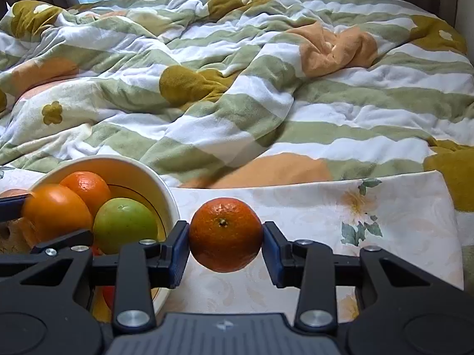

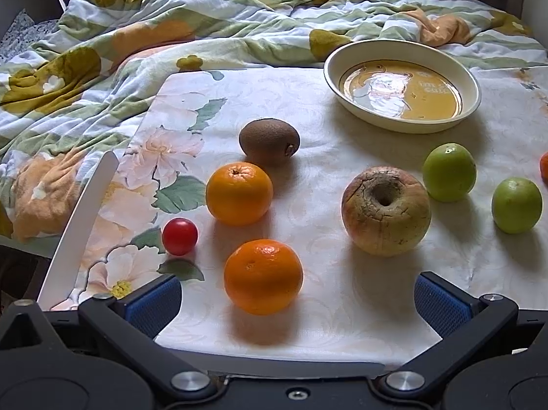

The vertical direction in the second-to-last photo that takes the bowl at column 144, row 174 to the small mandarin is down.
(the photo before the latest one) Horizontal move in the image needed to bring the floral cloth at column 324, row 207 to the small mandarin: left.
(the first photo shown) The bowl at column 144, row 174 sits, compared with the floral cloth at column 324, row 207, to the left in the photo.
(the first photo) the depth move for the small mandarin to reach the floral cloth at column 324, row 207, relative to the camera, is farther
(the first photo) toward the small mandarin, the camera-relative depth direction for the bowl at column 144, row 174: closer
